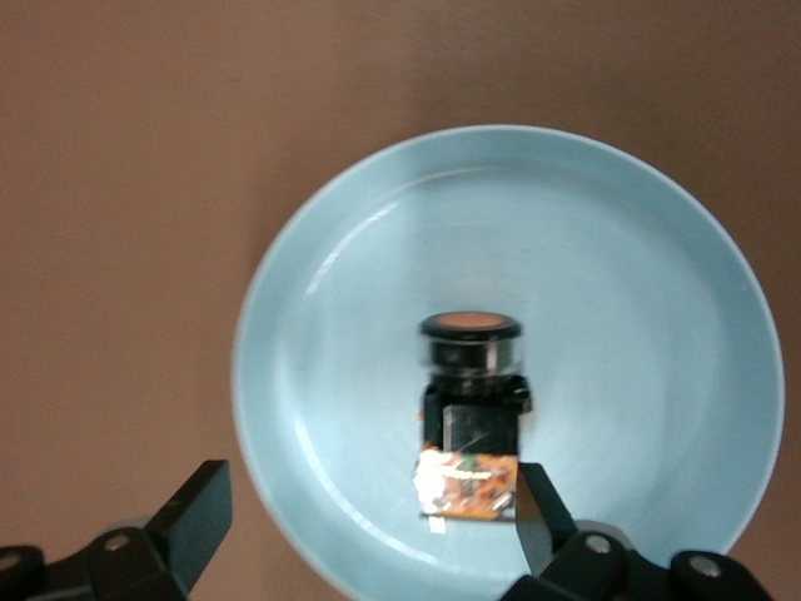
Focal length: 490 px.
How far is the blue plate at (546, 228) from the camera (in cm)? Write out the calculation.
Actual size ≈ 18.5 cm
Edge pixels: (235, 412), (766, 304)
Size in pixels = √((766 - 235)² + (412 - 304)²) = 542 px
Distance from the camera = focal length × actual size / size in pixels = 490 × 18.5 / 542 = 16.7 cm
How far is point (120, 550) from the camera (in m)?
0.102
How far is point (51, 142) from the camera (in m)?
0.204
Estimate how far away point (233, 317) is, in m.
0.201
